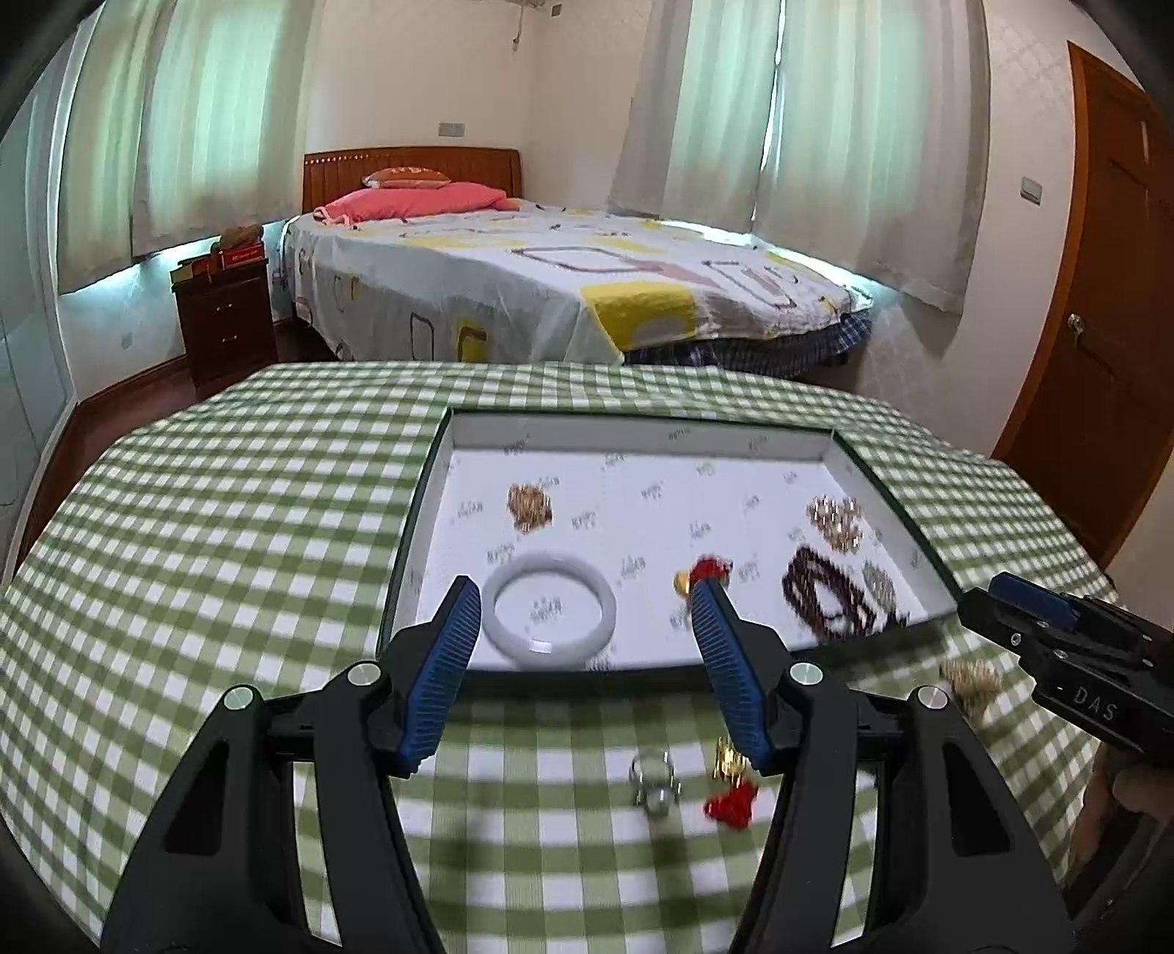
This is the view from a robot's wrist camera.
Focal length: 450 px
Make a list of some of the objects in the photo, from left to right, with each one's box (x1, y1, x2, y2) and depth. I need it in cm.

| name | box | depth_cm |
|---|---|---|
| wooden nightstand | [173, 261, 277, 399] | 137.8 |
| bed | [275, 147, 871, 377] | 55.7 |
| red pillow | [313, 183, 517, 225] | 153.4 |
| white tray | [382, 412, 956, 671] | 30.8 |
| white ring | [482, 553, 616, 669] | 20.1 |
| gold brooch | [507, 484, 553, 534] | 28.8 |
| silver hair clip | [630, 750, 681, 818] | 14.4 |
| red and gold ornament | [674, 555, 733, 601] | 25.6 |
| dark brown bead bracelet | [782, 545, 876, 644] | 23.2 |
| gold brooch | [807, 496, 863, 553] | 30.1 |

